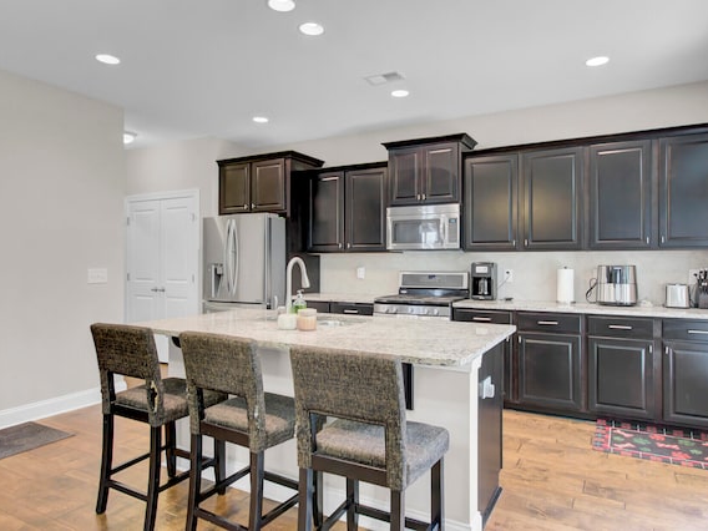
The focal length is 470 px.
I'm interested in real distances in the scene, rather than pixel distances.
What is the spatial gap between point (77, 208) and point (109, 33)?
172 centimetres

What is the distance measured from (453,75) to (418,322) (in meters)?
2.06

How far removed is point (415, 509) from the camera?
213 cm

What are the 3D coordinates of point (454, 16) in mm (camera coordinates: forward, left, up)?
(2801, -598, 1481)

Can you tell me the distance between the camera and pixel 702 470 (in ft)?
9.22

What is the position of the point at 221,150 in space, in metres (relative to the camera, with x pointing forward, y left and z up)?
(5.68, 1.58, 1.37)

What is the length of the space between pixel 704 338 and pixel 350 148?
381 centimetres

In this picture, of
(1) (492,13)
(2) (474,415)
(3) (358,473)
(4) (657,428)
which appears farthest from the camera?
(4) (657,428)

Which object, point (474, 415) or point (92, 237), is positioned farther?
point (92, 237)

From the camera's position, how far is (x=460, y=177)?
14.2 ft

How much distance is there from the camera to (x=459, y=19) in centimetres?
283

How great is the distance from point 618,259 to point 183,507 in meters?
3.77

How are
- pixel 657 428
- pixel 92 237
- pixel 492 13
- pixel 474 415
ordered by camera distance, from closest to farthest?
pixel 474 415 < pixel 492 13 < pixel 657 428 < pixel 92 237

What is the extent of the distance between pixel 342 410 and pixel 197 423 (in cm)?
78

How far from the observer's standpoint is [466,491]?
2.03 m

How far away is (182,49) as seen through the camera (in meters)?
3.27

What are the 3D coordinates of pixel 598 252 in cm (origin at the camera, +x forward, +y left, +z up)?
(409, -215, 11)

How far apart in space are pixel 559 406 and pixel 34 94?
4932 mm

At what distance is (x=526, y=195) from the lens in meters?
4.11

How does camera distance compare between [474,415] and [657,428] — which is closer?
[474,415]

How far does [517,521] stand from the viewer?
227 centimetres

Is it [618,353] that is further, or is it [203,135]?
[203,135]

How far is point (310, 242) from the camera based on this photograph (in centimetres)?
533
